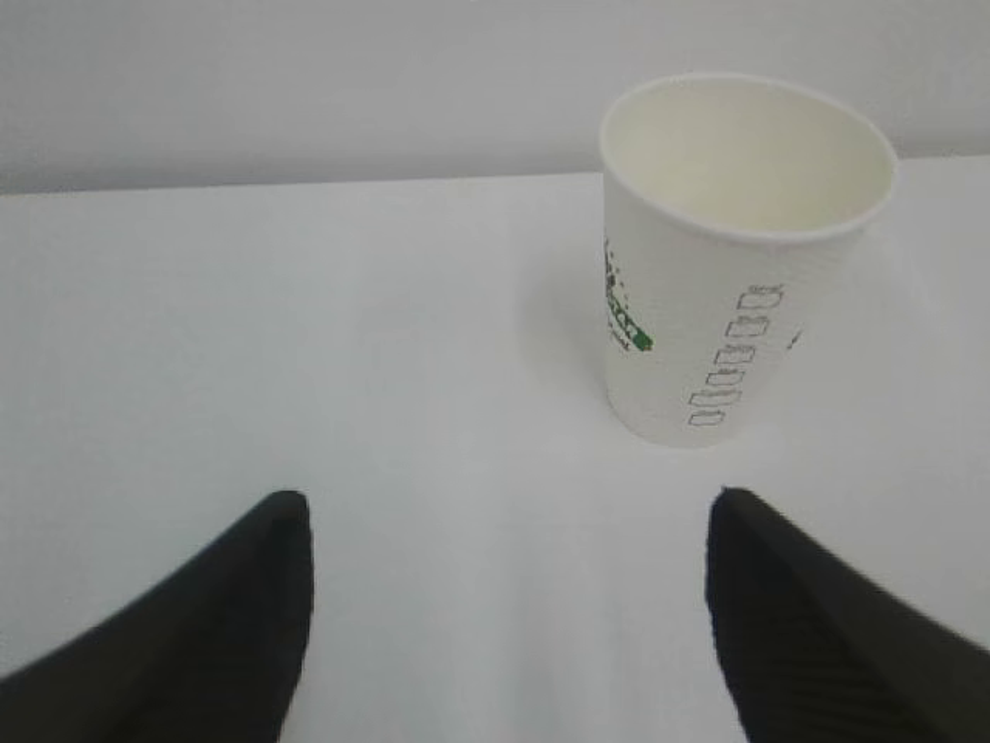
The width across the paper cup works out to 3.0 inches.
